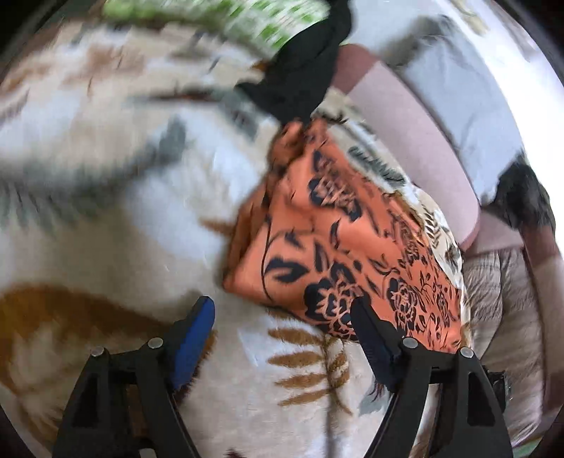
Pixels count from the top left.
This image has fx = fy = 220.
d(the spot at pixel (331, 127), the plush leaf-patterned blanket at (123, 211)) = 14 inches
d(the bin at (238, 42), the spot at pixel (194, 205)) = no bin in view
